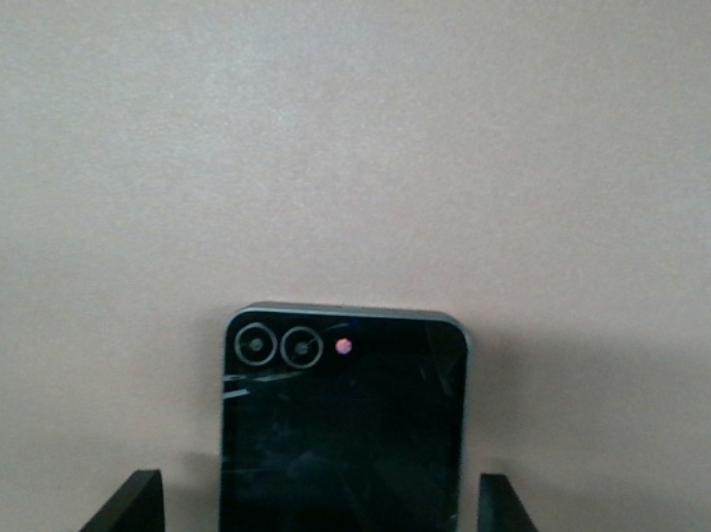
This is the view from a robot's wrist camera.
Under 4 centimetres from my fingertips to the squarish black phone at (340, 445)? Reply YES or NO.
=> YES
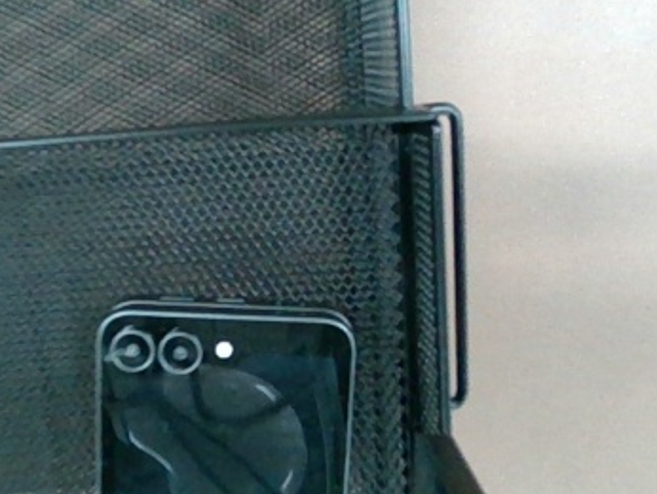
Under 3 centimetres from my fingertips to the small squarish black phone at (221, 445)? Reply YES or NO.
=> NO
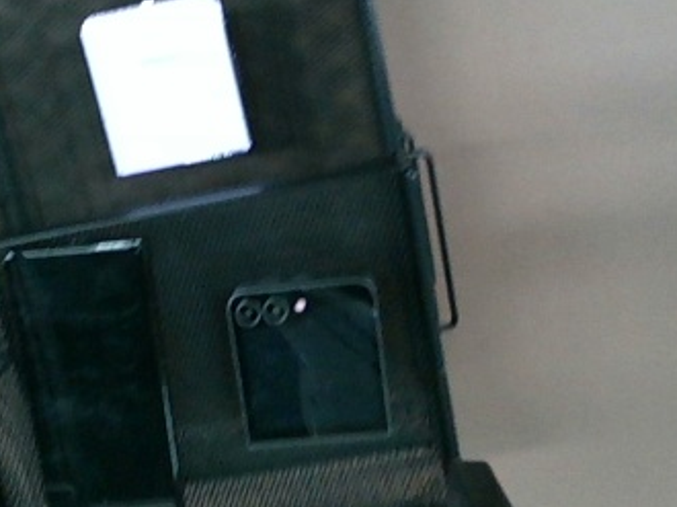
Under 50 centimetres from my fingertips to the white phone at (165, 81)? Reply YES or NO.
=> YES
